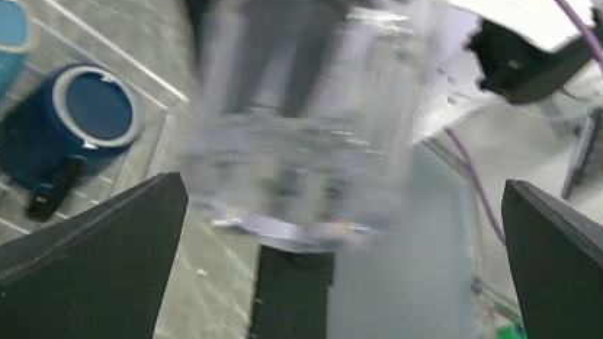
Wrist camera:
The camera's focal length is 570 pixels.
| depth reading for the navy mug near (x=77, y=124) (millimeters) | 427 |
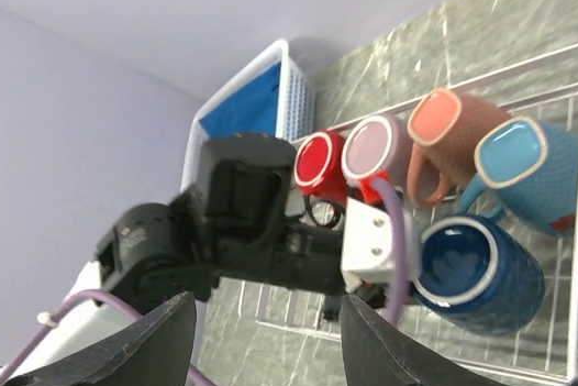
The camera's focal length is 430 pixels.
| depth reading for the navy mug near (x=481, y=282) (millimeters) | 312 |
